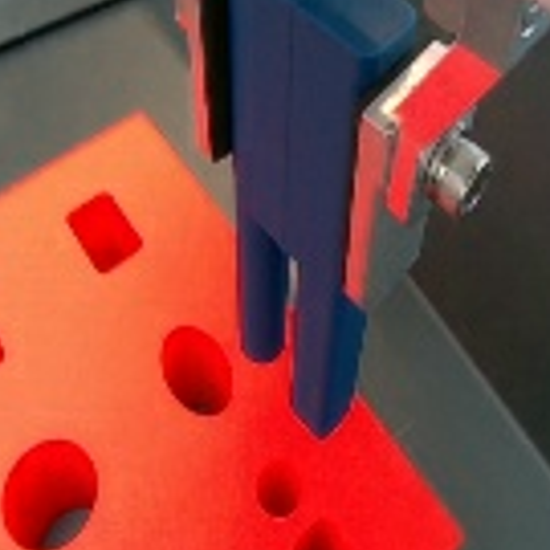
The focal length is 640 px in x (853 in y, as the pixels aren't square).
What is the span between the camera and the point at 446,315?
0.346 m

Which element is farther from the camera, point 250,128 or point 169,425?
point 169,425

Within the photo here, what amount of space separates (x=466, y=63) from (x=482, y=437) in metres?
0.239

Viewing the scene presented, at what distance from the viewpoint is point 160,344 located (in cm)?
27.5

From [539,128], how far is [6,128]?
313 mm

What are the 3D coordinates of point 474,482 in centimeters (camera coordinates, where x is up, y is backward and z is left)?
(-7.6, -30.5, -9.7)

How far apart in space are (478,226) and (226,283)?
0.129 metres

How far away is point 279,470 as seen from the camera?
254 mm

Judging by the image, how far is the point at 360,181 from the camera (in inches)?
4.60

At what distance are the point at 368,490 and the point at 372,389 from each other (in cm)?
8.3

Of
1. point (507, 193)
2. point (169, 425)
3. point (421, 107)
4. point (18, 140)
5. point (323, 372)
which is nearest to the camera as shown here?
point (421, 107)

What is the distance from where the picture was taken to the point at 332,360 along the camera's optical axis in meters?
0.159

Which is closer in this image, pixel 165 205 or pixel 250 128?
pixel 250 128

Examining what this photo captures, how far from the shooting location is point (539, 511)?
0.982ft

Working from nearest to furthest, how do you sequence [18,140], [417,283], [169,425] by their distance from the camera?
[169,425] < [417,283] < [18,140]

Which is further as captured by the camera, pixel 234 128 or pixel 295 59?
pixel 234 128

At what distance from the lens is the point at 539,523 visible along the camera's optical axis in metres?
0.296

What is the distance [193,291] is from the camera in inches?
11.38

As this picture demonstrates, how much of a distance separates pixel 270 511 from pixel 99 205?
0.142 meters

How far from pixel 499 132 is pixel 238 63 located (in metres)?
0.201

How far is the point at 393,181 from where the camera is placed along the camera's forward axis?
0.112 m

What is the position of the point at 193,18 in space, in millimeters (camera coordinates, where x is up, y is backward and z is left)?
(39, -132, 17)

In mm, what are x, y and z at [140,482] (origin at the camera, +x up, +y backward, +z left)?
(-60, -244, 52)
